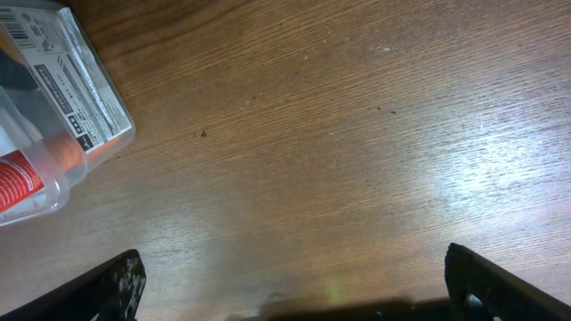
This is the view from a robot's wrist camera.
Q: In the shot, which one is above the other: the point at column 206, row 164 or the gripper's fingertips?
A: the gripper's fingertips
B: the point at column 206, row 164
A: B
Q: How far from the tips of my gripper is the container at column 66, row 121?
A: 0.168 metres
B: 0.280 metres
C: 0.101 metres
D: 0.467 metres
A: A
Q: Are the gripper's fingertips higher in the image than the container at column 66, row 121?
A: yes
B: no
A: B
